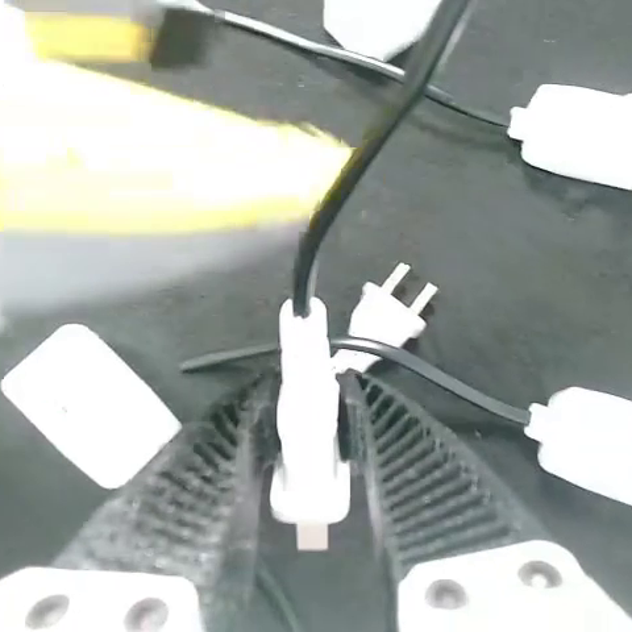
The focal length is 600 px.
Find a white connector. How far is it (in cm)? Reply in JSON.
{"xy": [589, 134], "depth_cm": 23.2}
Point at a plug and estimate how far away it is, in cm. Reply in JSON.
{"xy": [618, 448], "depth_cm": 19.0}
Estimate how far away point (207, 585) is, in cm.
7.6
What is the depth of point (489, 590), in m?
0.074
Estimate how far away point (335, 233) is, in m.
0.229
